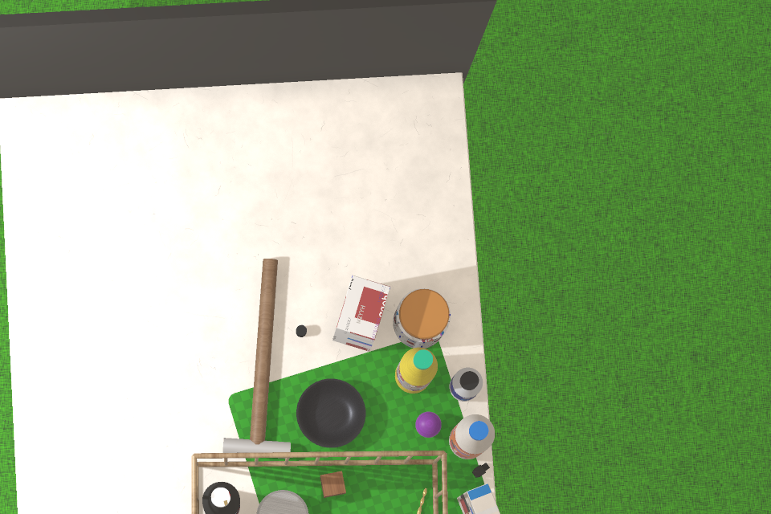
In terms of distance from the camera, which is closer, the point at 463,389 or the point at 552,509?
the point at 463,389

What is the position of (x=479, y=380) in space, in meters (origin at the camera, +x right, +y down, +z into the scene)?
(0.152, 0.200, 3.886)

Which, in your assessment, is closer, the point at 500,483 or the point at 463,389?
the point at 463,389

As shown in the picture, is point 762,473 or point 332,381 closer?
point 332,381

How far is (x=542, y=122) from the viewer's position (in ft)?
15.414

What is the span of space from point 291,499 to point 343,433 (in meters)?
0.142

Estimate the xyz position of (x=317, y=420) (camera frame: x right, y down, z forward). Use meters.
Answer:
(-0.112, 0.269, 3.938)

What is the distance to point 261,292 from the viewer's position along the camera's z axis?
395.1cm

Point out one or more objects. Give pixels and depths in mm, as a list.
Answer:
- ball [428, 424]: 3909 mm
- bowl [331, 413]: 3941 mm

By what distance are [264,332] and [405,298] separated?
24.8cm

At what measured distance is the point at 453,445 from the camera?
12.780ft

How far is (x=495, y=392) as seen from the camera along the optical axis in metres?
4.607

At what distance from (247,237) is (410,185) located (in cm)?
28.7

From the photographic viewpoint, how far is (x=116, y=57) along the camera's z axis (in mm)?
3778

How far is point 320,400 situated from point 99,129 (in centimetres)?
58.6

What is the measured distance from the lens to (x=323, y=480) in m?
3.891

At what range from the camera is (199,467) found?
3.912 meters

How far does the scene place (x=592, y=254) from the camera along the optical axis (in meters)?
4.662
